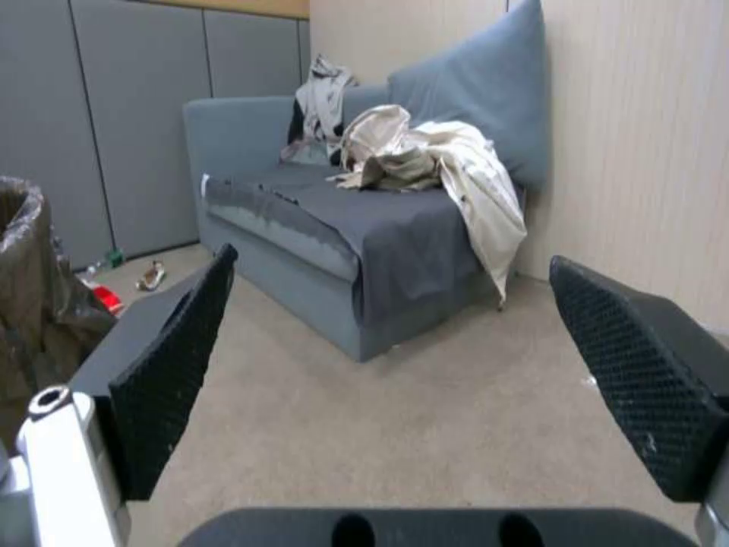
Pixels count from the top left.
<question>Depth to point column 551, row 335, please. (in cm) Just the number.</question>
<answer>99</answer>
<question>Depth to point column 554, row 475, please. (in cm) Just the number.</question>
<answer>62</answer>
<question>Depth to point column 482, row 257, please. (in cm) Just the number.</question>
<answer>104</answer>
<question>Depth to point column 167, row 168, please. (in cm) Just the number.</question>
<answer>174</answer>
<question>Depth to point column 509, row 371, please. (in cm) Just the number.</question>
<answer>87</answer>
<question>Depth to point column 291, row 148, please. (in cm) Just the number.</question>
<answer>181</answer>
